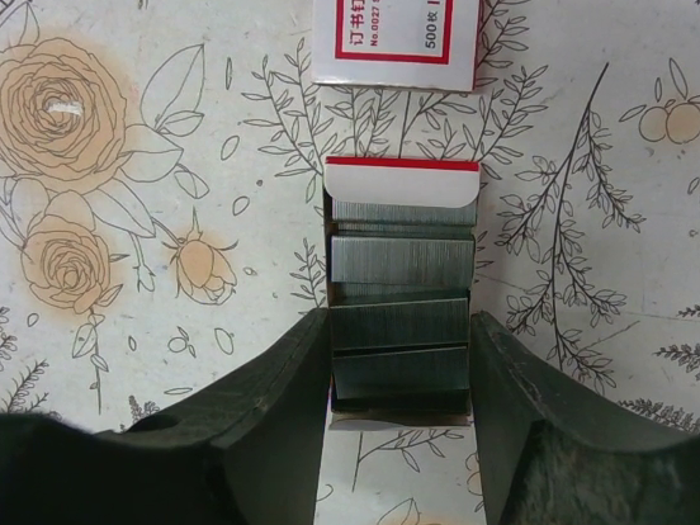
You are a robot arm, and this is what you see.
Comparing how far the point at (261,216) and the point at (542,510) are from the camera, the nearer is the point at (542,510).
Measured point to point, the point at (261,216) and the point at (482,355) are 72mm apart.
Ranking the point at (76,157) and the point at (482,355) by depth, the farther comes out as the point at (76,157).
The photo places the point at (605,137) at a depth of 135mm.
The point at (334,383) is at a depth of 149mm.
